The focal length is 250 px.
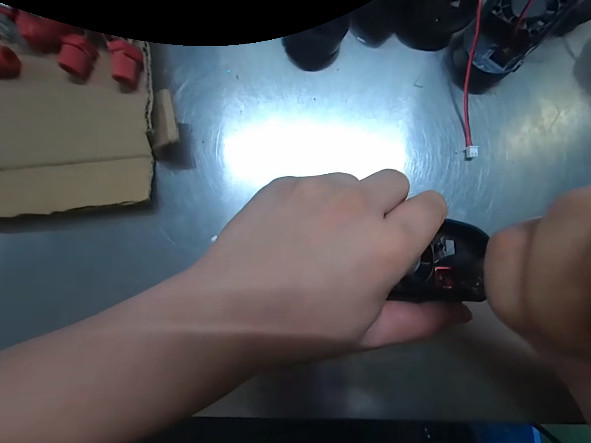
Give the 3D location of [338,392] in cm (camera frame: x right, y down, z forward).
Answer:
(5.3, 21.3, 31.6)

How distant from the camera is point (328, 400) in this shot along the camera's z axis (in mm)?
308

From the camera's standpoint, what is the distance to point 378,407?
312 mm

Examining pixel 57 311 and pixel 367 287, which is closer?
pixel 367 287

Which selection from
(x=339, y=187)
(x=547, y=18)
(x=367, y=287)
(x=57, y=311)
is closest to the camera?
(x=367, y=287)

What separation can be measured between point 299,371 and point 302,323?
0.252 m

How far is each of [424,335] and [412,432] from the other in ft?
1.234

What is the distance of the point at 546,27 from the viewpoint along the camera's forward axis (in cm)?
18.0

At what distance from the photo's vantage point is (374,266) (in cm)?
10.0

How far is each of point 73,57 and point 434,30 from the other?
0.850 ft

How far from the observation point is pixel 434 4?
0.624ft

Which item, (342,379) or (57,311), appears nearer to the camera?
(57,311)

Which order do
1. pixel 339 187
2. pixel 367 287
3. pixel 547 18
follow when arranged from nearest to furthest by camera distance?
pixel 367 287 → pixel 339 187 → pixel 547 18

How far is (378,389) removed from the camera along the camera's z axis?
0.322m

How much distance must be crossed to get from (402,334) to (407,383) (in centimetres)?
25.9

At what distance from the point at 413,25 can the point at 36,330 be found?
313 millimetres

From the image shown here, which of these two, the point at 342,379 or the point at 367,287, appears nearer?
the point at 367,287

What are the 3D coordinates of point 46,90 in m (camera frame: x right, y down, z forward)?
(-0.180, -0.095, 0.183)

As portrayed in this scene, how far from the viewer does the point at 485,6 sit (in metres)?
0.188

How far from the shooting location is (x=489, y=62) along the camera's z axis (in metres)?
0.196

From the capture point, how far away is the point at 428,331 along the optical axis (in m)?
0.130

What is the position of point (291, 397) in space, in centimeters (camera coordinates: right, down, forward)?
(-0.5, 20.4, 29.3)

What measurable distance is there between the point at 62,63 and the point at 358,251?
21.5 cm
